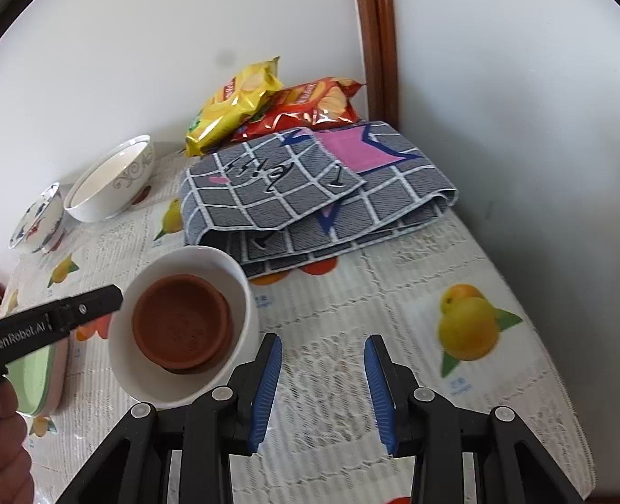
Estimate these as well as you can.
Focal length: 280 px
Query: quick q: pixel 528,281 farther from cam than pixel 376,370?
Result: yes
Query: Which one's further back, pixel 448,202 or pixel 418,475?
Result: pixel 448,202
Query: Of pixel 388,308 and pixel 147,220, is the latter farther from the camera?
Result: yes
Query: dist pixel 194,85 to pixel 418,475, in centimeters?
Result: 58.3
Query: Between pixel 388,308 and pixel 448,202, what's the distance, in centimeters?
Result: 10.6
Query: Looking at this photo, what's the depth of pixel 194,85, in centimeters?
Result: 42.2
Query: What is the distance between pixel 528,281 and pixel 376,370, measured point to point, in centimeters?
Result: 34.7
